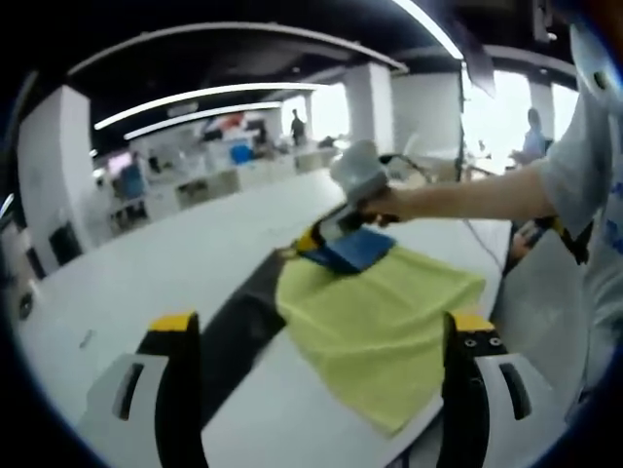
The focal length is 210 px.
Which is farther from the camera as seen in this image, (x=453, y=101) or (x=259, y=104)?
(x=259, y=104)

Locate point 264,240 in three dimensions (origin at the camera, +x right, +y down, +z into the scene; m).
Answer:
(-0.156, 0.033, 0.573)

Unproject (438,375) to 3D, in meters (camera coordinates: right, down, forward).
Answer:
(0.160, 0.197, 0.191)

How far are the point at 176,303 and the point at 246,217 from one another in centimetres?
43.6

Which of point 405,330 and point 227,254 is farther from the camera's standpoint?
point 227,254

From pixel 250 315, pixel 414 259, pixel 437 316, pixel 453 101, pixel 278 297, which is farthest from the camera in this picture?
pixel 453 101

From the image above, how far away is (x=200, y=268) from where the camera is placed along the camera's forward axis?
1.515ft

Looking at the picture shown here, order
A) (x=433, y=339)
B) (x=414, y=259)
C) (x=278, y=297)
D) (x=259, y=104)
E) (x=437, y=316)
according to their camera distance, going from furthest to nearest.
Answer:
(x=259, y=104), (x=414, y=259), (x=278, y=297), (x=437, y=316), (x=433, y=339)

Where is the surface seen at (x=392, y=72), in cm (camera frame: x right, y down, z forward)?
(192.0, -407.9, 403.8)

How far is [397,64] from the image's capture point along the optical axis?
3.483m

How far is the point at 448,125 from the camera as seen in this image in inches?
147.91

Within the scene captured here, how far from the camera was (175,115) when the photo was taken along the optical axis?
4.343m

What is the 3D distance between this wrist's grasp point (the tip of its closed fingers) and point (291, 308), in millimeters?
226

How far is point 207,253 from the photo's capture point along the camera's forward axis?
52.4 centimetres

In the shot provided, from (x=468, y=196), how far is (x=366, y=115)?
469.4 cm

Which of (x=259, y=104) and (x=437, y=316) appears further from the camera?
(x=259, y=104)

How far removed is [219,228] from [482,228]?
89.0cm

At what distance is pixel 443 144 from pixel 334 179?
5.167 m

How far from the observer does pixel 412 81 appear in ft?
12.811

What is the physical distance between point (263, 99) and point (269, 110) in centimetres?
41.4

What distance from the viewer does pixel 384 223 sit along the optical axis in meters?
0.312

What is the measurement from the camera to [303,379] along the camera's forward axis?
0.221 metres

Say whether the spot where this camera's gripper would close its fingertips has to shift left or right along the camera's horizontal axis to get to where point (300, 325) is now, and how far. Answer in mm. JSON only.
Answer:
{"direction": "left", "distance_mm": 27}

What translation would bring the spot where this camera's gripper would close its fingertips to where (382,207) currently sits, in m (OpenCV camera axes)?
(0.088, -0.080, 0.149)

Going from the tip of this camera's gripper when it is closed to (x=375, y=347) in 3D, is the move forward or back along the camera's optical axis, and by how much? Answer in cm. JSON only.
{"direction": "forward", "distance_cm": 12.6}

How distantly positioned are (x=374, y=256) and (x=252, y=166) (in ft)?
7.385

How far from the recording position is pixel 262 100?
17.588 ft
